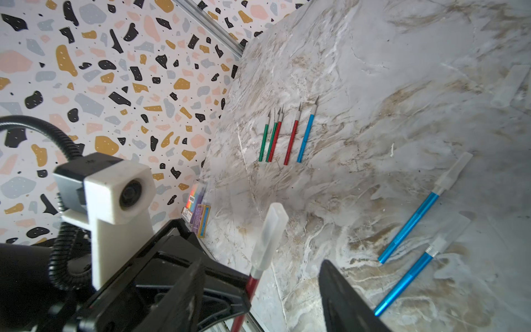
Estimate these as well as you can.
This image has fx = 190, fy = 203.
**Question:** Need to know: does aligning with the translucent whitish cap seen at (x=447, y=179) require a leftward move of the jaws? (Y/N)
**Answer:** N

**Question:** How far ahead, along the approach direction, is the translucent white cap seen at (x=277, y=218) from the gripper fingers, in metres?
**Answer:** 0.013 metres

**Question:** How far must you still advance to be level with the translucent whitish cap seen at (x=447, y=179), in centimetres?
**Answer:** 10.9 centimetres

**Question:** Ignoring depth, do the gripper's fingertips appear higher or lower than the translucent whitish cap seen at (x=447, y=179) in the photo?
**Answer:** lower

